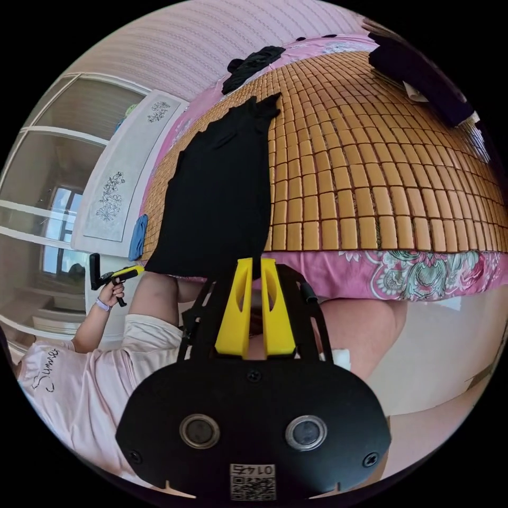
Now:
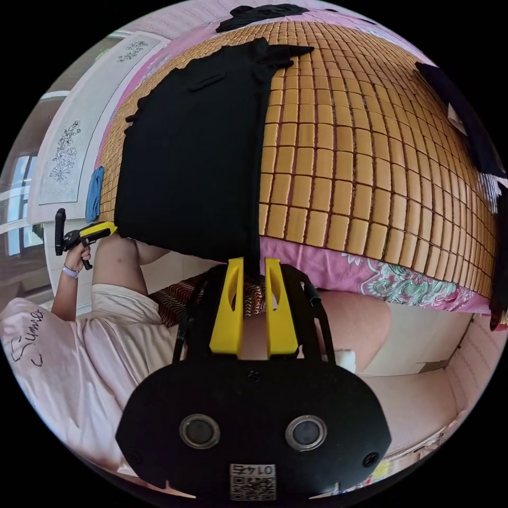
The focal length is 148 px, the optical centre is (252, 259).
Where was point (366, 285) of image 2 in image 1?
[375, 283]
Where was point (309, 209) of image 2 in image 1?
[302, 222]
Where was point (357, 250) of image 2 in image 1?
[351, 245]
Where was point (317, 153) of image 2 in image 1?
[303, 179]
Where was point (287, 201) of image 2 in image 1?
[285, 220]
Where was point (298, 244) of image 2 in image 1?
[298, 252]
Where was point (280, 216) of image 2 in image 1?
[281, 232]
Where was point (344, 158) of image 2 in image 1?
[324, 176]
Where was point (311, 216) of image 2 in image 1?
[305, 227]
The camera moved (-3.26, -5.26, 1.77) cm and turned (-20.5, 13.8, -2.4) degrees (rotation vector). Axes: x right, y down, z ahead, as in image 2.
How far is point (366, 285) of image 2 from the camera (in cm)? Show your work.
Same point in image 1: (375, 283)
Lens distortion: too large to triangulate
Depth ~ 14.4 cm
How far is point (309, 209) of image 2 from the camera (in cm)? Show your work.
Same point in image 1: (302, 222)
Lens distortion: small
Without the rotation = (302, 222) rotated by (20.5, -13.8, 2.4) degrees = (272, 163)
Disparity in y = 163 - 209 = -46 px
Pixels from centre = 163 - 259 = -96 px
Depth = (focal length * move down - pixels from centre * move ahead) / disparity = (148 * (-5.26) - (-96) * 1.77) / (-46) = (-778.48 - (-169.92)) / (-46) = -608.56 / (-46) = 13.2 cm
